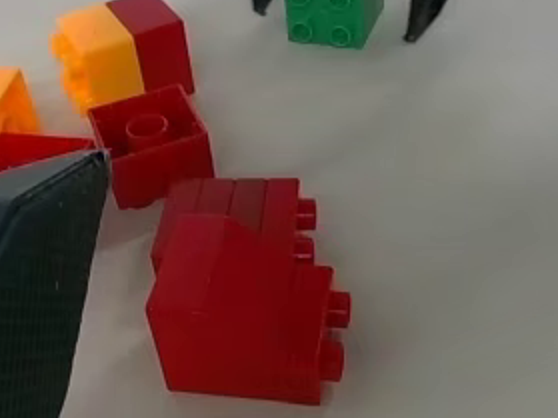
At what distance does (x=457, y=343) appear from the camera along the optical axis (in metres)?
0.192

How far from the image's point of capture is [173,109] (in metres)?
0.252

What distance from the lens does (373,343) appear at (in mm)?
195

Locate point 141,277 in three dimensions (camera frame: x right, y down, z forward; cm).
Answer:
(-3.7, 1.8, 22.1)

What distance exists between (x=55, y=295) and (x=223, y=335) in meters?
0.095

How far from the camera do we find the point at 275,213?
0.205 meters

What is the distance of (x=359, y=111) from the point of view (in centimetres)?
27.0

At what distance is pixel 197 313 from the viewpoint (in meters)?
0.175

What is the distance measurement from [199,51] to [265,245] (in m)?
0.139

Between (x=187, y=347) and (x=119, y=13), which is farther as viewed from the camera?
(x=119, y=13)

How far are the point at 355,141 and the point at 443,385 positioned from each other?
9.7cm

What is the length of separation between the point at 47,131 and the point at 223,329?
136mm

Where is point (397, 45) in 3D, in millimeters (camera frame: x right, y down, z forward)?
(46, -64, 300)

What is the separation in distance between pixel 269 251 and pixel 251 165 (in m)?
0.068

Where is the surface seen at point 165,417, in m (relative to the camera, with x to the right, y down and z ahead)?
(-0.026, 0.047, 0.186)

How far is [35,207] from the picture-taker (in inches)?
3.09

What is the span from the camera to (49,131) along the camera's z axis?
0.279 meters

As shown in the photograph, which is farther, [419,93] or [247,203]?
[419,93]

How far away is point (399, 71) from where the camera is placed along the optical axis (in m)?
0.286

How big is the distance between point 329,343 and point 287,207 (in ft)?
0.122
